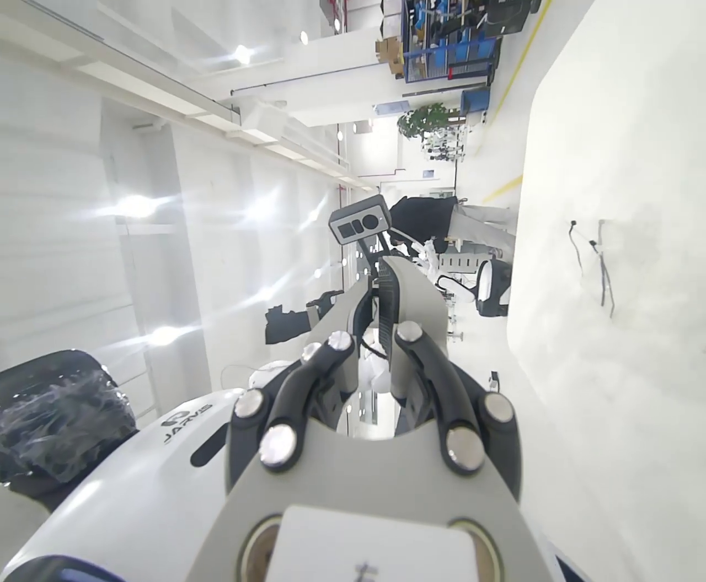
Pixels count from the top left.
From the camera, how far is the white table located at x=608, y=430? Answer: 0.25 m
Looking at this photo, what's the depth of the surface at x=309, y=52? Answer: 4.54 m
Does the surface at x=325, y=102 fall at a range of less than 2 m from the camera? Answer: no
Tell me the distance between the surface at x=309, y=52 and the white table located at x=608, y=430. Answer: 6.20 m
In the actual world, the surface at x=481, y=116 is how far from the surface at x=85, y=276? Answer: 6.74 m
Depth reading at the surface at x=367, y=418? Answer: 5.90 m
